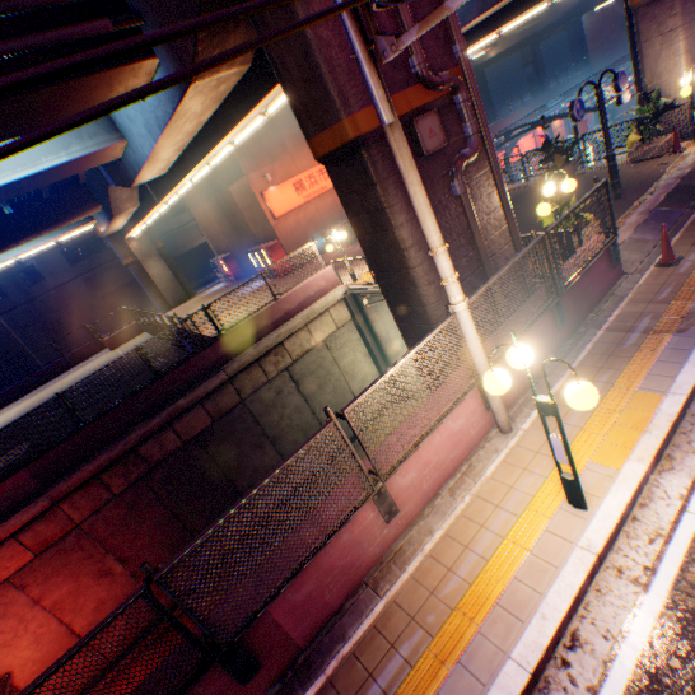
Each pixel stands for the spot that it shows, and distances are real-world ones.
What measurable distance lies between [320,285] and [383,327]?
3264 mm

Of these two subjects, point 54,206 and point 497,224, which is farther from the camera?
point 54,206

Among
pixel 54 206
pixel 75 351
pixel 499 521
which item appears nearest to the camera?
pixel 499 521

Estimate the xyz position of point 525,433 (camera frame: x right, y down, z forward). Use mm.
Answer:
(2728, 1310, 6140)

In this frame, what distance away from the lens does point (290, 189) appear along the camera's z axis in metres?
23.8

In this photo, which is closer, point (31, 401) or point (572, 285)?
point (572, 285)

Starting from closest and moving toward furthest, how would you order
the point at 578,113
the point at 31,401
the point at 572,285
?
the point at 572,285 → the point at 578,113 → the point at 31,401

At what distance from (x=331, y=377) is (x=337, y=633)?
1262 cm

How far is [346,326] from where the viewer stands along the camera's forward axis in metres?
17.4

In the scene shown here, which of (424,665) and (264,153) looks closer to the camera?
(424,665)

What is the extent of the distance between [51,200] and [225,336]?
1395 centimetres

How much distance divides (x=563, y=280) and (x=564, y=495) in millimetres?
3714

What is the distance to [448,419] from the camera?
19.3 feet

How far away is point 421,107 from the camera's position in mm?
6889

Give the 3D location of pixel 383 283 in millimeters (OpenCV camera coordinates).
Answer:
(759, -1314, 8257)

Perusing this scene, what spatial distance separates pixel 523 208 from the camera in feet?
50.0

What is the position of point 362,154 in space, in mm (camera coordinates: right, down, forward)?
(255, -3153, 6607)

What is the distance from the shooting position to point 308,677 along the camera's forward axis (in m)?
4.60

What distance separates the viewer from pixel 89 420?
507 inches

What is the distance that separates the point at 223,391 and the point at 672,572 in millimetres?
13248

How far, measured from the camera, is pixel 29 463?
479 inches

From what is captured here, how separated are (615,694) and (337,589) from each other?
2.91 meters

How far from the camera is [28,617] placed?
12.4 m
